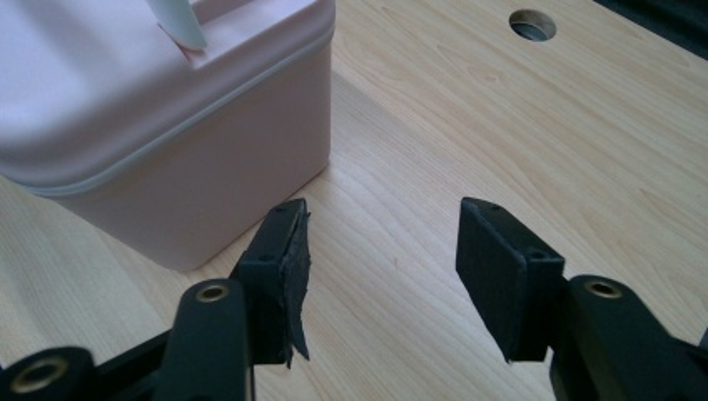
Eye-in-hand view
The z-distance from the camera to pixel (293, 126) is 20.9 cm.
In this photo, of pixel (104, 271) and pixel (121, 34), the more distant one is pixel (104, 271).
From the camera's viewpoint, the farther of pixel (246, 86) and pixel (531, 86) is pixel (531, 86).
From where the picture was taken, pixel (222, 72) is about 14.8 cm away.
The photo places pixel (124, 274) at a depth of 24.7 cm.
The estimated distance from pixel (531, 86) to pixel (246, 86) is 28.8 cm.
